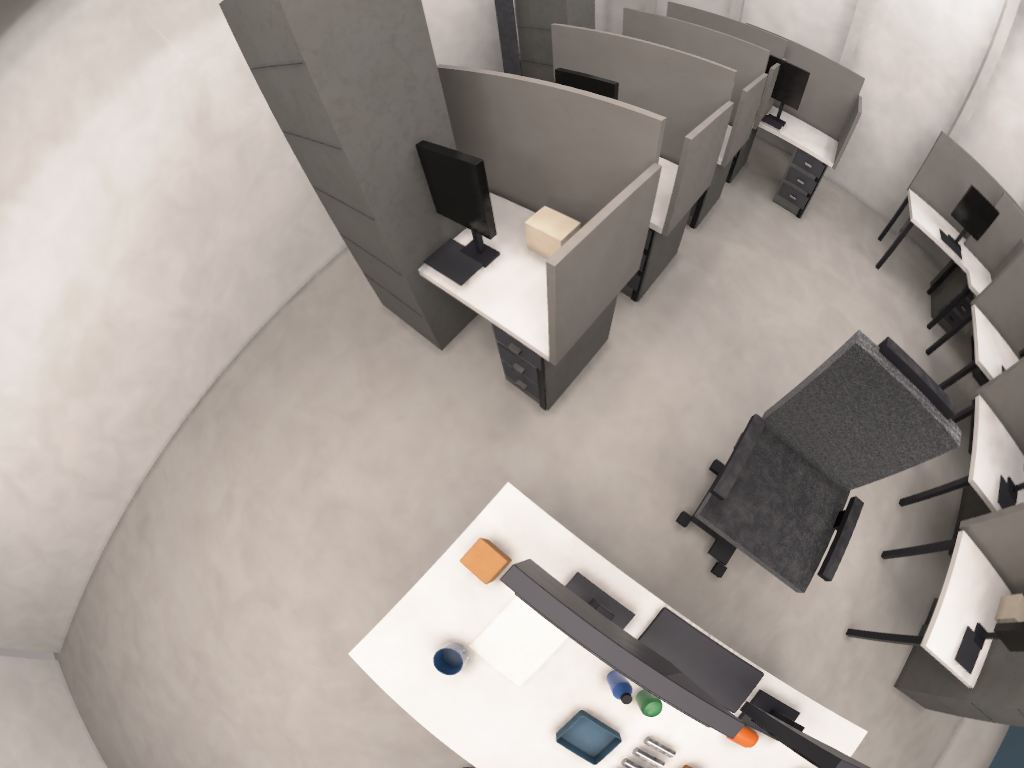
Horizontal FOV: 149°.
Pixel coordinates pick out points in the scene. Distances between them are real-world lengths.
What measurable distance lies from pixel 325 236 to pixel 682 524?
9.792 feet

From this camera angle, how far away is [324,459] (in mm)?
2051

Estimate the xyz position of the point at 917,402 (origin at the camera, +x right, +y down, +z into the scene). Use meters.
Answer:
(1.173, 0.054, 0.687)

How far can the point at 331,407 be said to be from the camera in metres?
2.186

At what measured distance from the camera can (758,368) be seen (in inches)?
79.42

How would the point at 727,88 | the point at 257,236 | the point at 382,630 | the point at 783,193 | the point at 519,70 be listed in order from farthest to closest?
the point at 783,193 → the point at 519,70 → the point at 257,236 → the point at 727,88 → the point at 382,630

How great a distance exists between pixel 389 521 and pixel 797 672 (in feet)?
7.838

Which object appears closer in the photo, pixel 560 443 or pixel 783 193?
pixel 560 443

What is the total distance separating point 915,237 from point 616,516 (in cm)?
439.1

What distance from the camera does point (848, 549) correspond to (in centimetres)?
149.4

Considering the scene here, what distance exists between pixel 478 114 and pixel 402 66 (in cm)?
57.6

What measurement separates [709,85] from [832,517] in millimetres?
2076

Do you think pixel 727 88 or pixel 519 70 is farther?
pixel 519 70

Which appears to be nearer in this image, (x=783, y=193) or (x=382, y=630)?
(x=382, y=630)

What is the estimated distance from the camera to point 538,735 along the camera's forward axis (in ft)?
2.714

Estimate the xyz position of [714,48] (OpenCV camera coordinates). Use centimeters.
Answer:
(137.1, -227.2, 168.4)

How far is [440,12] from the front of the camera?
73.86 inches

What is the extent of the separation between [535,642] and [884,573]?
2.247m

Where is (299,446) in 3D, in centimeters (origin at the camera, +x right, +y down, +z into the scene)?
(-128.6, 37.8, 209.9)

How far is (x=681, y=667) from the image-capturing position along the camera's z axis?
858 mm

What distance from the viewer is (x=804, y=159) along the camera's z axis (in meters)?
2.088

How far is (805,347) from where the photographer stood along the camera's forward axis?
2.037 metres

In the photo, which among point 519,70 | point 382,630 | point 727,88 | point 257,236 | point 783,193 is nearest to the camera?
point 382,630
